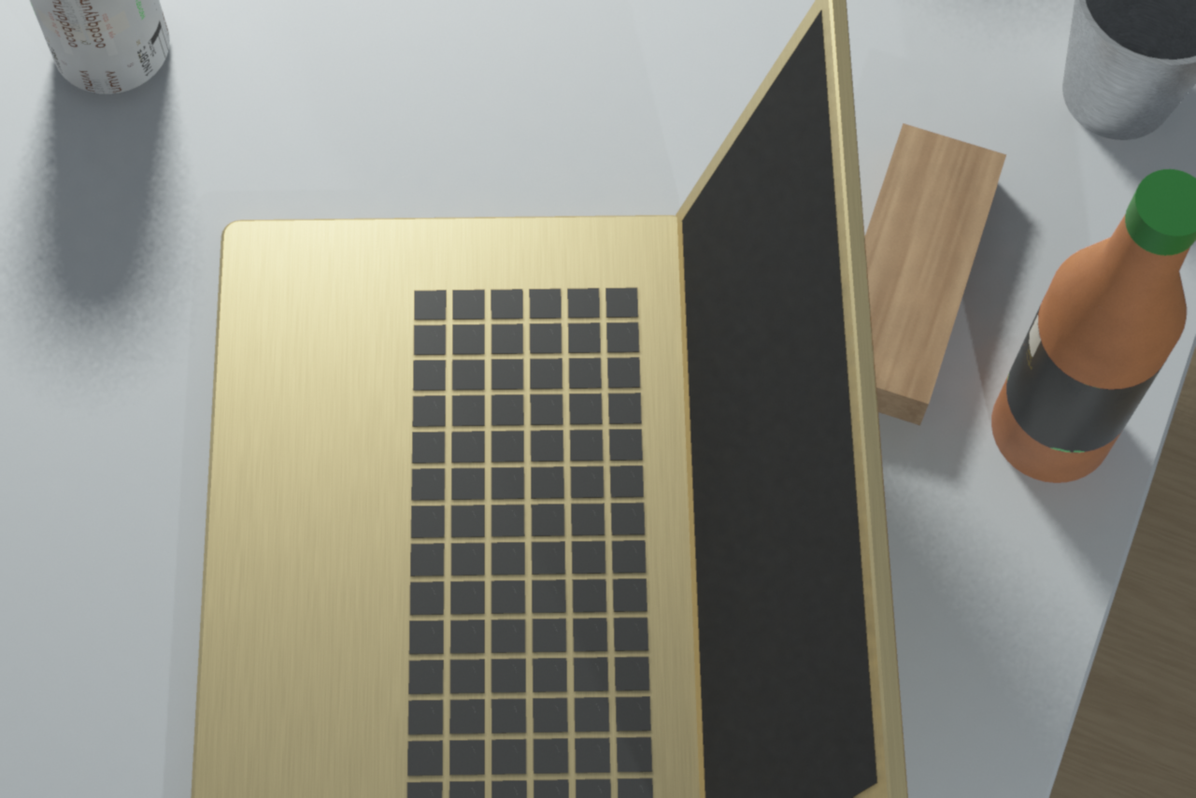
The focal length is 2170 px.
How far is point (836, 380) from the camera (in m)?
0.86
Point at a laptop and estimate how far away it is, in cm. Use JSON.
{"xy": [560, 491], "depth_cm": 103.6}
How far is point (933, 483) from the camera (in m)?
1.05
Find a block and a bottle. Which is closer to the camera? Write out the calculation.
Block: pixel (923, 259), depth ≈ 107.1 cm
Bottle: pixel (1100, 337), depth ≈ 91.9 cm
Depths: 91.9 < 107.1
Closer: bottle
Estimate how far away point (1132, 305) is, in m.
0.90
